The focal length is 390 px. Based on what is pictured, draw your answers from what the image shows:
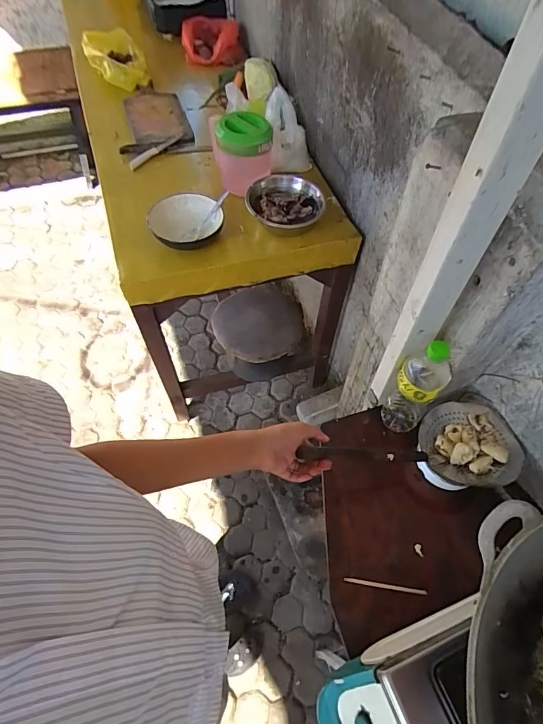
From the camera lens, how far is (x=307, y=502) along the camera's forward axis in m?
1.318

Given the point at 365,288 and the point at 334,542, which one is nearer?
the point at 334,542

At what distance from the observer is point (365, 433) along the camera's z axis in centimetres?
76.9

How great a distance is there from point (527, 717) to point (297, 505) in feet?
3.267

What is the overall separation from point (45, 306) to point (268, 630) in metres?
1.664

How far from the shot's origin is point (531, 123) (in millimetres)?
356

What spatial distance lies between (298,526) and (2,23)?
2.574m

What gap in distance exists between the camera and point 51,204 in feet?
7.300

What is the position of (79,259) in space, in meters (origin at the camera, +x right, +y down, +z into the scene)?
(-0.937, -0.486, 2.007)

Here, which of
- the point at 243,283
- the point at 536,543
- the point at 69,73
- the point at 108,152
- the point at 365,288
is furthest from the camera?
the point at 69,73

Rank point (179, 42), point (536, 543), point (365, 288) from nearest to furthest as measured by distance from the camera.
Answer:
point (536, 543)
point (365, 288)
point (179, 42)

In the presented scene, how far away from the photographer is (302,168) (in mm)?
1150

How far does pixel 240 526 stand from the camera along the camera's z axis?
1323 millimetres

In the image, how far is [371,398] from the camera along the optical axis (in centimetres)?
80.2

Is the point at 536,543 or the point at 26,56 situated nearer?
the point at 536,543

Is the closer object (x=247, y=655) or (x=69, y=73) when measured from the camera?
(x=247, y=655)

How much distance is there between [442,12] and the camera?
2.296 ft

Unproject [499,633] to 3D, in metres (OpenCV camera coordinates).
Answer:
(0.231, 0.276, 0.356)

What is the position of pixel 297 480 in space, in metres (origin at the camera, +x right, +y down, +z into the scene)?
(0.038, 0.176, 0.551)

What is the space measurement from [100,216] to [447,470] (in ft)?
7.046

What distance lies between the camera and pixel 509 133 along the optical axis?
36.2 cm

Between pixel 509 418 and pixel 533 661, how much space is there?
1.339ft

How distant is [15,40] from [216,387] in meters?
1.981
